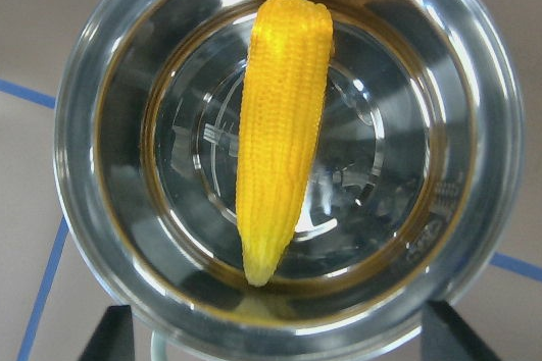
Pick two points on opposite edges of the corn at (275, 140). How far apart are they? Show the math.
Real size ≈ 4.4 cm
Opposite edges: (239, 135), (316, 147)
Size in pixels = √((316 - 239)² + (147 - 135)²) = 78 px
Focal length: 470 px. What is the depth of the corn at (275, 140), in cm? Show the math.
Distance from the camera = focal length · real size / size in pixels = 470 · 4.4 / 78 = 26.5 cm
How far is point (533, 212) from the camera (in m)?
0.316
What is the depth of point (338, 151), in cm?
31.2
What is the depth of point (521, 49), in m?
0.322
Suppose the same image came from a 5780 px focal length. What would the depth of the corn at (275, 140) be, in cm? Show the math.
Distance from the camera = focal length · real size / size in pixels = 5780 · 4.4 / 78 = 326.1 cm
